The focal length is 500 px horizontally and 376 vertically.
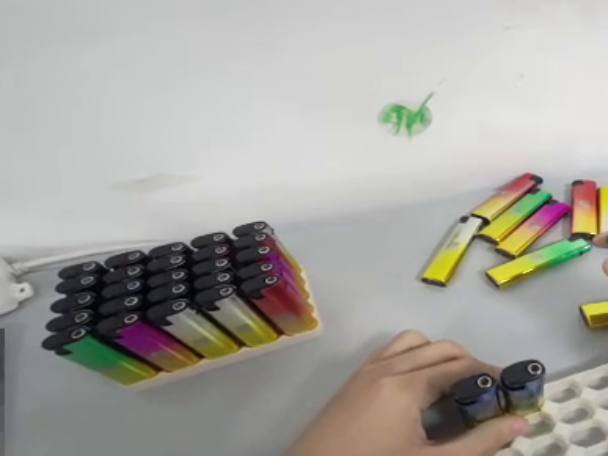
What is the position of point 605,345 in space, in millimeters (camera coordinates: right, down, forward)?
(180, 100, 274)

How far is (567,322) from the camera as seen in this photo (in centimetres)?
29.1

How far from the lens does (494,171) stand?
0.402 m

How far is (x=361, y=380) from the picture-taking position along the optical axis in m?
0.260

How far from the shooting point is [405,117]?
35.9cm

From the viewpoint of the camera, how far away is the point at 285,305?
316 millimetres

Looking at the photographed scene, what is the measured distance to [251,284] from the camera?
29.9cm

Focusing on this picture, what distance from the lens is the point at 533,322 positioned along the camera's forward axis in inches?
11.77

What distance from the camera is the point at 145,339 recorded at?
313mm

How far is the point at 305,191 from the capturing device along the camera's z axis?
45.7 cm
